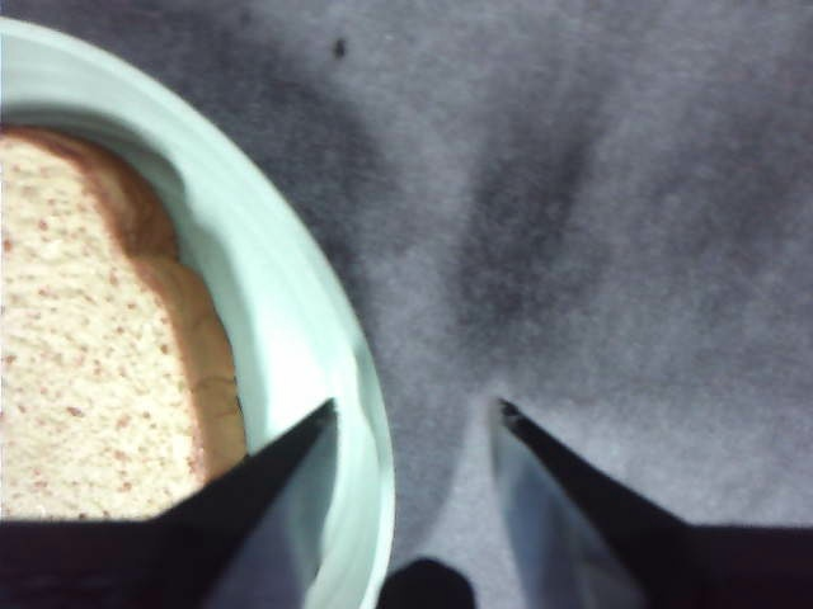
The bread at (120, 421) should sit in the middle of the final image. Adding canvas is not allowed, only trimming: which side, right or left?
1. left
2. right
2

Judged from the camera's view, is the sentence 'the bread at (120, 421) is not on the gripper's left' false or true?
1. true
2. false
2

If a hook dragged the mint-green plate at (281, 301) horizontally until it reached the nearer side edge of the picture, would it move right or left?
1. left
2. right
1

